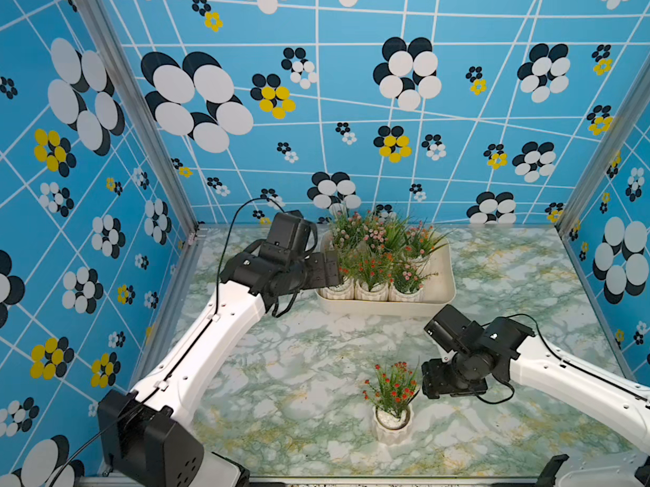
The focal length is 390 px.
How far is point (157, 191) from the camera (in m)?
1.08
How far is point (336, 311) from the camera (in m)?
1.02
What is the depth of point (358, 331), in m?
1.00
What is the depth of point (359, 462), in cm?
80.5
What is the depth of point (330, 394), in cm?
89.5
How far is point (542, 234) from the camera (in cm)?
120.3
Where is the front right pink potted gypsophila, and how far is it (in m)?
(387, 236), 0.998 m
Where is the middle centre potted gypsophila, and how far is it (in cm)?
(407, 274), 93.2 cm
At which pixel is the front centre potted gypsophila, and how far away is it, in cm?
(392, 392), 73.8 cm
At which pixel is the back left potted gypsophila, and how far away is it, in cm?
(349, 232), 102.8 cm
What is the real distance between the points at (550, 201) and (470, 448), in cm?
77.4
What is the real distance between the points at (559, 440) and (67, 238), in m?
1.08
